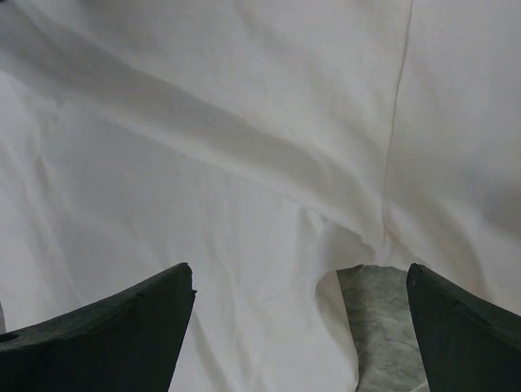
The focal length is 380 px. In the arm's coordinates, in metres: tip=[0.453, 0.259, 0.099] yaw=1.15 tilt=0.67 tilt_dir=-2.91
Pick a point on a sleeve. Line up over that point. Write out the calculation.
Sleeve: pixel (477, 115)
Going straight down, the gripper lands at: (357, 222)
Gap right in the picture ≈ 0.053 m
Gap up in the picture ≈ 0.058 m
Picture right, in the arm's axes = (cos(yaw), sin(yaw)) = (cos(1.15), sin(1.15)) = (0.408, 0.913)
Picture up, in the arm's axes = (-sin(yaw), cos(yaw)) = (-0.913, 0.408)
Move = gap right · picture right + gap up · picture up = 0.053 · (0.408, 0.913) + 0.058 · (-0.913, 0.408) = (-0.031, 0.072) m
Goal = tip + move = (0.453, 0.259) + (-0.031, 0.072) = (0.422, 0.331) m
Length of the move = √((-0.031)² + 0.072²) = 0.078 m
Already lined up (within 0.02 m)? 0.078 ≥ 0.02, so no
